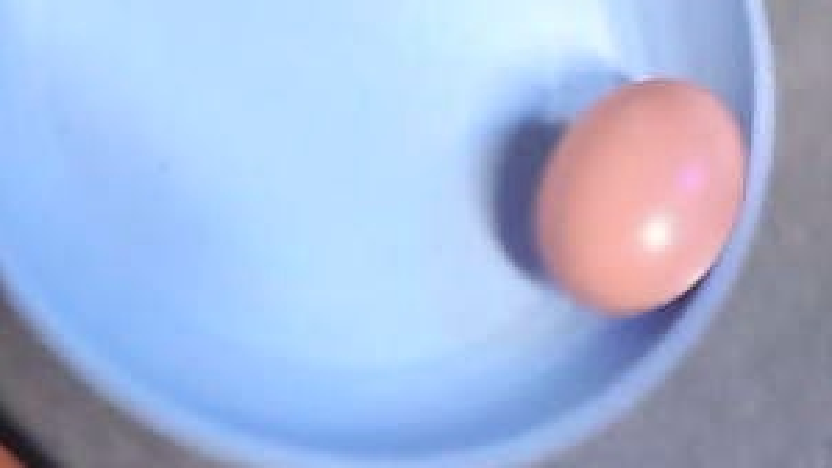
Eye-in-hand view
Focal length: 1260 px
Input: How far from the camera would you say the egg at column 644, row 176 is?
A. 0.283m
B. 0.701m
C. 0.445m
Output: A
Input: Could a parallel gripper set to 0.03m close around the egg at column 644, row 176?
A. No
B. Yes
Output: A
